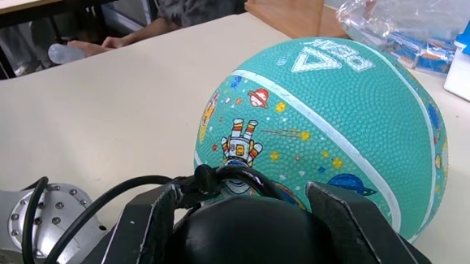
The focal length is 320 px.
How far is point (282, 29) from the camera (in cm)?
68.9
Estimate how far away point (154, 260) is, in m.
0.07
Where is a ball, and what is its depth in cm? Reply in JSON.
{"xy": [322, 110], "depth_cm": 16.8}
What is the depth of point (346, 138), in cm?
16.3
